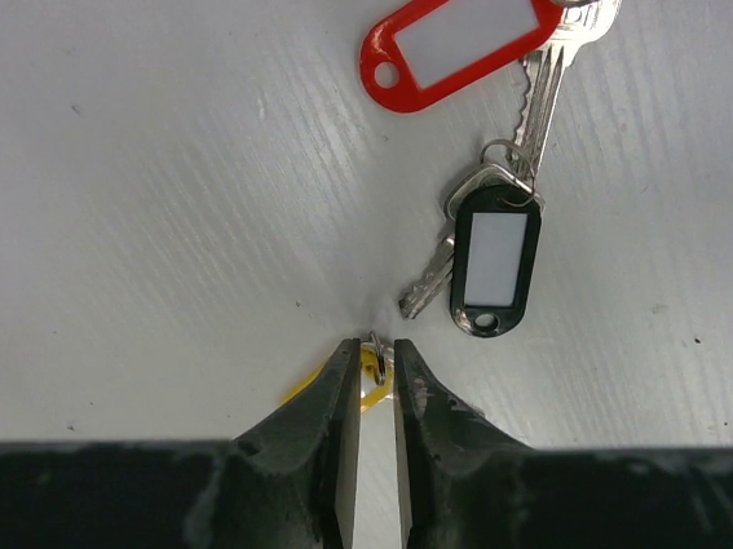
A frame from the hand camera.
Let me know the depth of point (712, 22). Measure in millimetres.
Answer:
Point (712, 22) sits about 107 mm away.
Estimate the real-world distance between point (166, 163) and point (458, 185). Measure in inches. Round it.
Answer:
Approximately 3 in.
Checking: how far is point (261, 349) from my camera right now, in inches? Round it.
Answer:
Point (261, 349) sits about 7 in away.
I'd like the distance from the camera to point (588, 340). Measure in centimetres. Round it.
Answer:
Looks like 15 cm.
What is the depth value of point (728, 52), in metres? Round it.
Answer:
Depth: 0.11 m.
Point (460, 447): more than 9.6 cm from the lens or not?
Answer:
nope
